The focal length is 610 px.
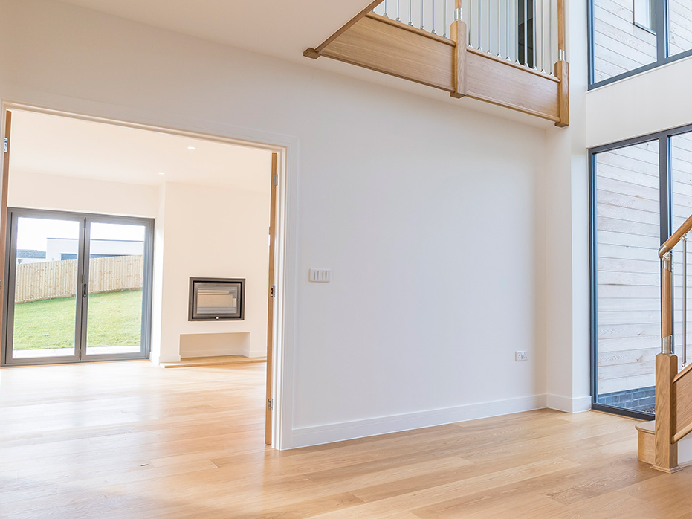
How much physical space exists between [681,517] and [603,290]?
256 cm

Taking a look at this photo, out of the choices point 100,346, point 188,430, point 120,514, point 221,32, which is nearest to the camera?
point 120,514

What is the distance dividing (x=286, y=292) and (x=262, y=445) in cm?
102

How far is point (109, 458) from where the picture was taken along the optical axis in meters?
3.80

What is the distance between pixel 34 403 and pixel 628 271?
17.0 ft

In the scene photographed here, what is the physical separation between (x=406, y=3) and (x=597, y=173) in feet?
6.94

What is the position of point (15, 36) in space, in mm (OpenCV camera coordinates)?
(-1656, -1133, 3337)

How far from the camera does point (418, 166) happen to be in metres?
4.52

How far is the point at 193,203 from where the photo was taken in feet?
29.2

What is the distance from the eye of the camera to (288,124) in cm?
403

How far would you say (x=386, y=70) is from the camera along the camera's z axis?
4.09m

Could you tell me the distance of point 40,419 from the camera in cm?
492

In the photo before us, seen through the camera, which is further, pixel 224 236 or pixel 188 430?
pixel 224 236

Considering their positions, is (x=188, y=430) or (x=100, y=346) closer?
(x=188, y=430)

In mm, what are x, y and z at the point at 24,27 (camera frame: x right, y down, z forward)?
(-1625, -1187, 3355)

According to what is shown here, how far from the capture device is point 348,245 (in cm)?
420

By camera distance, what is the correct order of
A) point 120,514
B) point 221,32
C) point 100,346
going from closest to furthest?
point 120,514 → point 221,32 → point 100,346

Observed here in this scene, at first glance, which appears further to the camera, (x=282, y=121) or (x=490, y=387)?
(x=490, y=387)

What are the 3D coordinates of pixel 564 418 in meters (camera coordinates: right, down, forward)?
(1.73, 1.25, 4.57)

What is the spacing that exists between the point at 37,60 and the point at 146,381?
4.33 m

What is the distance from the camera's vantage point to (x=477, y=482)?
314 cm

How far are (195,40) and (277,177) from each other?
3.09 feet

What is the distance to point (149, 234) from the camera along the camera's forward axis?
933 centimetres
